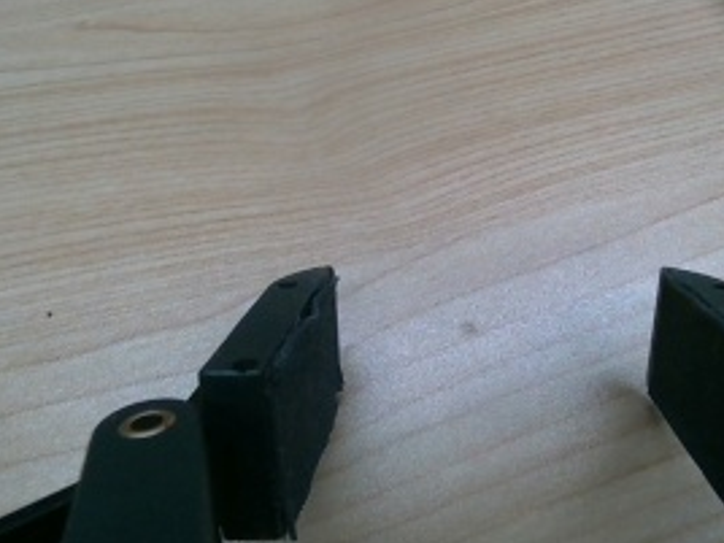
- point (509, 517) behind point (285, 336) (depth) (inches): 0.8
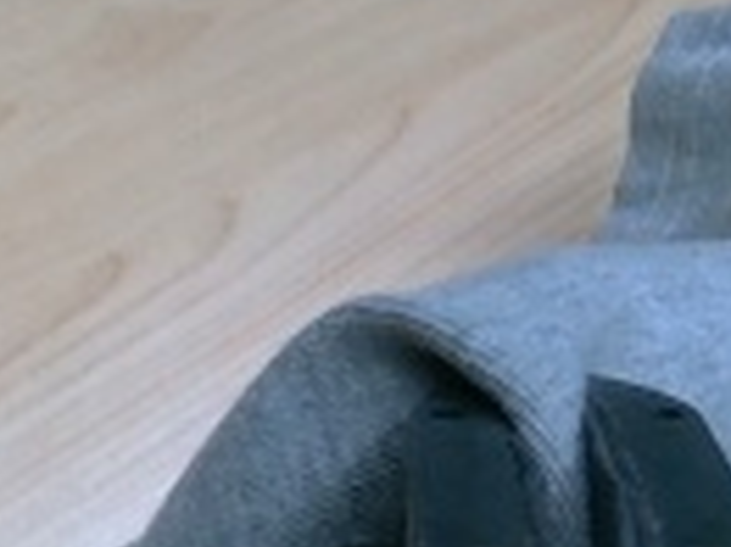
- point (449, 131) behind point (499, 365) (depth) (inches): 9.2
